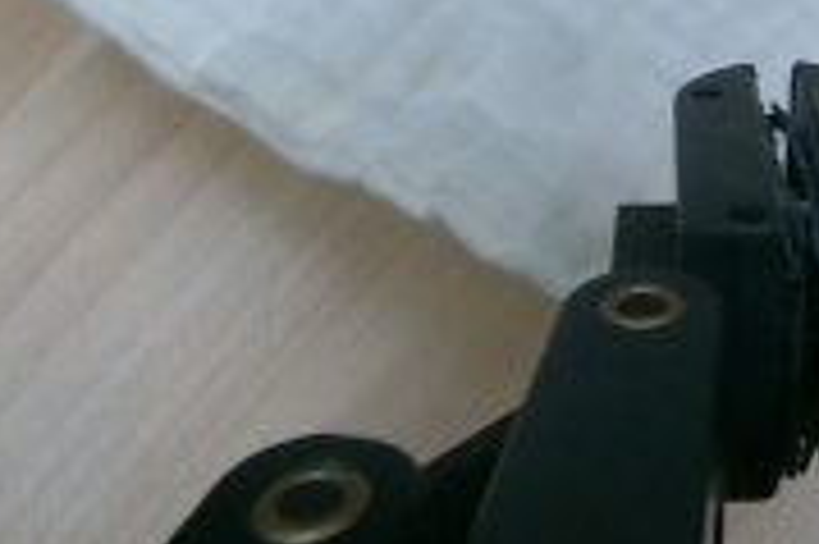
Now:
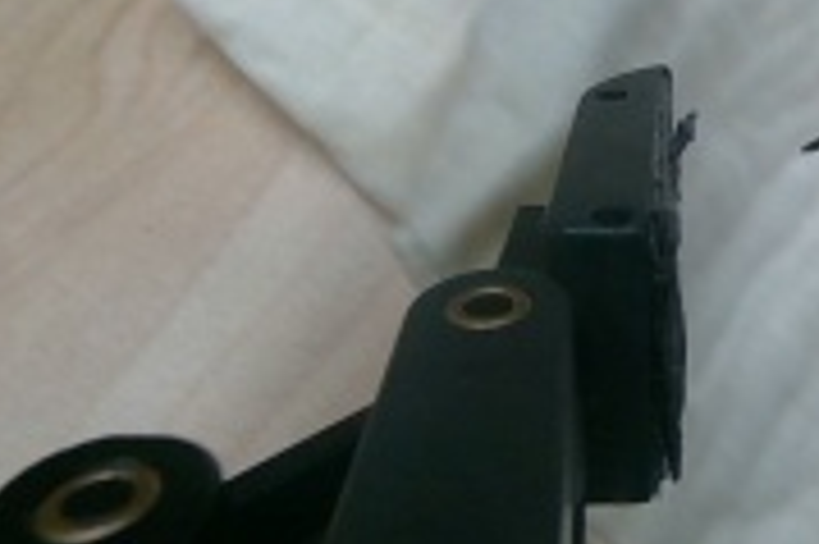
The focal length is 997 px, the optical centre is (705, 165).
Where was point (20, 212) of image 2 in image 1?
out of view
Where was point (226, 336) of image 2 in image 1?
[57, 138]
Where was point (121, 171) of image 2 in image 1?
out of view
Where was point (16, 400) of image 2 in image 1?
out of view
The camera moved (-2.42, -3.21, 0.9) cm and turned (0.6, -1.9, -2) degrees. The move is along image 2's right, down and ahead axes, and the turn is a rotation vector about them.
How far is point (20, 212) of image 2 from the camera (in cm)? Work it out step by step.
Same point in image 1: out of view, so can't triangulate
Depth by eye ≈ 15.5 cm
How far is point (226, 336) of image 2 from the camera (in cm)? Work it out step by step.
Same point in image 1: (57, 138)
Lens distortion: small
With the camera's turn undone = (57, 138) rotated by (-0.6, 1.9, 2) degrees = (104, 127)
Parallax in y = 127 − 336 = -209 px
Pixels from centre = 127 − 165 = -38 px
Depth = (focal length × move down − pixels from centre × move ahead) ÷ parallax = (997 × (-3.21) − (-38) × 0.9) ÷ (-209) = (-3200.37 − (-34.2)) ÷ (-209) = -3166.17 ÷ (-209) = 15.1 cm
